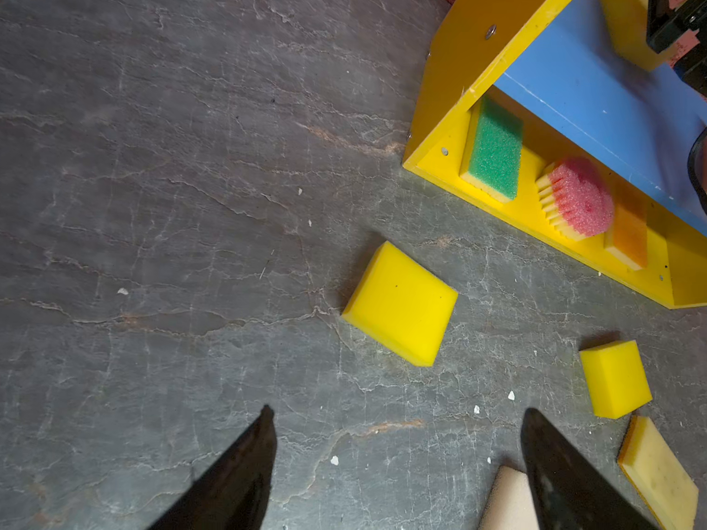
Follow the gripper's pointing line: does it get within 4.6 cm of the yellow sponge at (400, 303)?

No.

Lateral offset direction of the green sponge at (494, 156) relative to the TCP: left or right? Answer in a sentence.

The lateral correction needed for the green sponge at (494, 156) is to the right.

Distance the end effector must still advance to come level with the green sponge at (494, 156), in centimeters? Answer in a sentence.

Along the gripper's pointing direction, the green sponge at (494, 156) lies ahead of the fingertips by 31.3 cm.

What's the depth of the yellow sponge at (400, 303) in this frame, in centimeters? Answer in a sentence.

The camera is separated from the yellow sponge at (400, 303) by 27.1 cm.

To aim straight at the green sponge at (494, 156), how far up or down in the gripper frame should the gripper travel, in centimeters? Answer in a sentence.

To bring the jaws onto the green sponge at (494, 156) vertically in the wrist view, the gripper should travel 1.3 cm up.

